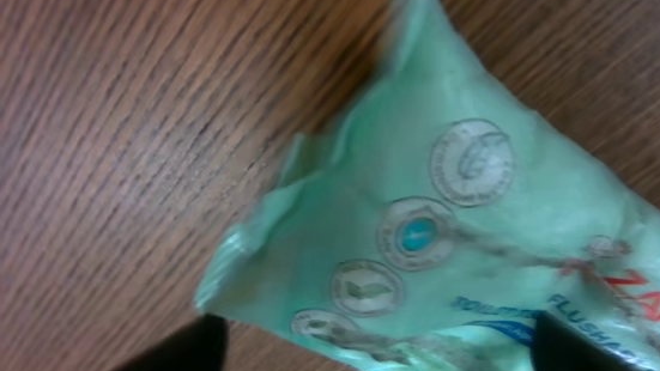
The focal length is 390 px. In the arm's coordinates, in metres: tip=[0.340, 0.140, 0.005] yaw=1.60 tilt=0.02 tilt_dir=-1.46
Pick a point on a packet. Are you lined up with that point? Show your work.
Packet: at (443, 225)
Spot straight below the gripper: (378, 329)
Offset right in the image ≈ 0.015 m
Offset up in the image ≈ 0.029 m
Image right, in the arm's axes = (cos(yaw), sin(yaw)) = (cos(1.60), sin(1.60)) = (-0.029, 1.000)
Image up, in the arm's axes = (-sin(yaw), cos(yaw)) = (-1.000, -0.029)
Move = offset right * image right + offset up * image up = 0.015 * (-0.029, 1.000) + 0.029 * (-1.000, -0.029) = (-0.029, 0.014) m
Target = tip + move = (0.340, 0.140) + (-0.029, 0.014) = (0.311, 0.154) m
Length of the move = sqrt((-0.029)^2 + 0.014^2) = 0.032 m
Lined up (within 0.02 m)? 0.032 >= 0.02, so no
